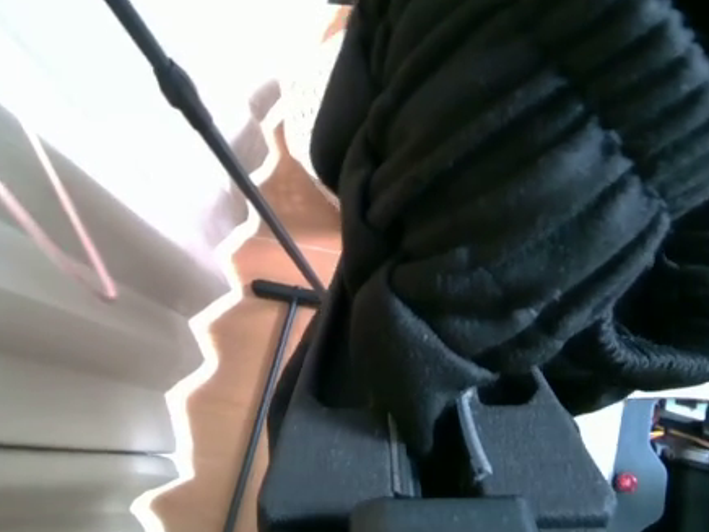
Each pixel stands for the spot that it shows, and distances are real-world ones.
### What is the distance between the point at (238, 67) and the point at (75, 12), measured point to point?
49.5 cm

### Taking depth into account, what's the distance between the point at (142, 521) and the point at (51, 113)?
90.8 cm

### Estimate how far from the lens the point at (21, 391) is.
83.6 cm

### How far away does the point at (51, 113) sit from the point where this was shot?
81.6 cm

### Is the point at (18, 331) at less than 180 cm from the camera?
Yes

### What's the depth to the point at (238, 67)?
127.5 cm

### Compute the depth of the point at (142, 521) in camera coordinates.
120.9 cm

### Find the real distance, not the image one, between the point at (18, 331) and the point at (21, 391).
9.8 cm

